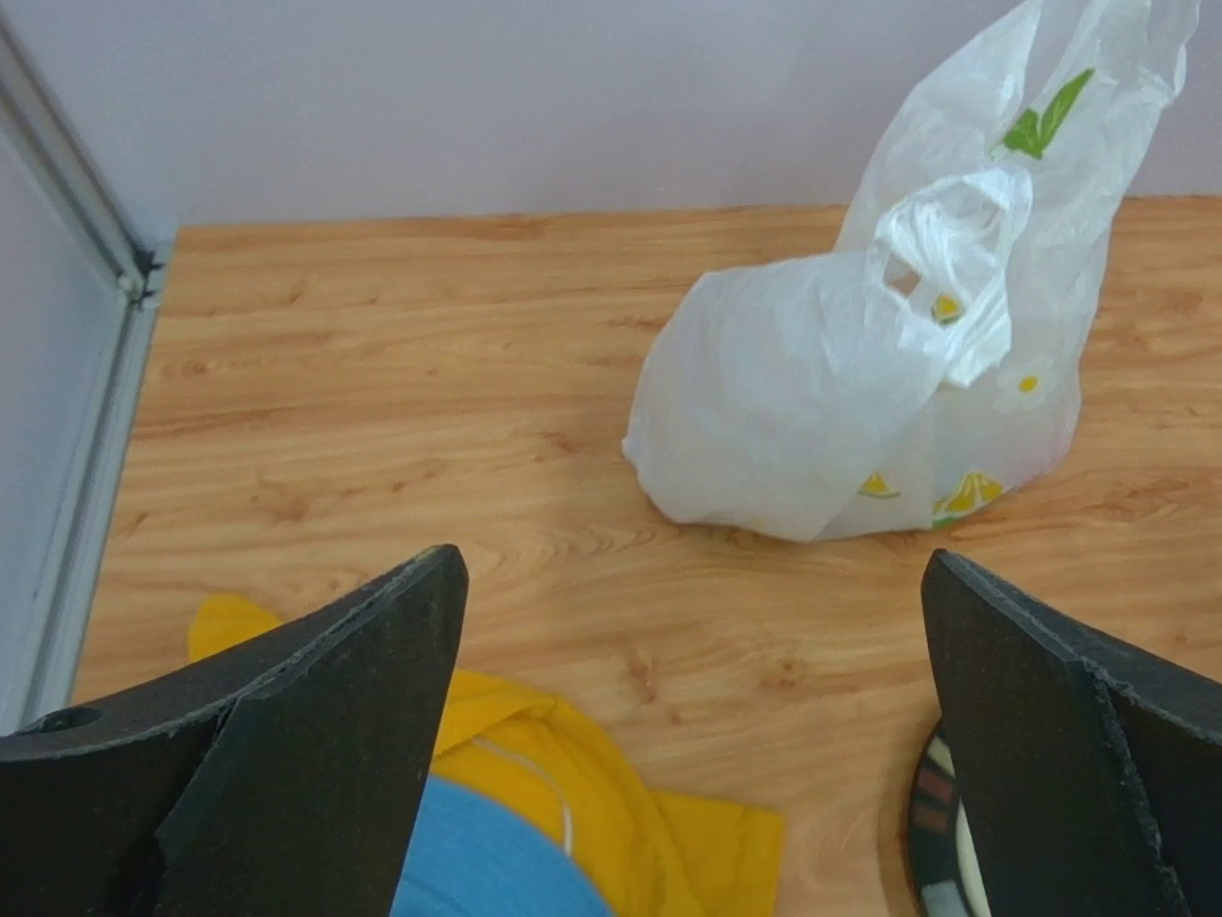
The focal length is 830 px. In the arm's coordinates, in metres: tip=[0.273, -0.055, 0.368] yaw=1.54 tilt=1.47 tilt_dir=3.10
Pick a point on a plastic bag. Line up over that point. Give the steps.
Plastic bag: at (858, 392)
Where the gripper would land: (633, 868)
Error right in the picture ≈ 0.087 m
Error up in the picture ≈ 0.169 m
Picture right, in the arm's axes = (cos(yaw), sin(yaw)) = (cos(1.54), sin(1.54)) = (0.031, 1.000)
Picture up, in the arm's axes = (-sin(yaw), cos(yaw)) = (-1.000, 0.031)
Move = error right · picture right + error up · picture up = 0.087 · (0.031, 1.000) + 0.169 · (-1.000, 0.031) = (-0.166, 0.092) m
New position = tip + move = (0.273, -0.055) + (-0.166, 0.092) = (0.107, 0.037) m
Distance to move = √((-0.166)² + 0.092²) = 0.190 m
Lined up before moving (within 0.02 m)? 0.190 ≥ 0.02, so no
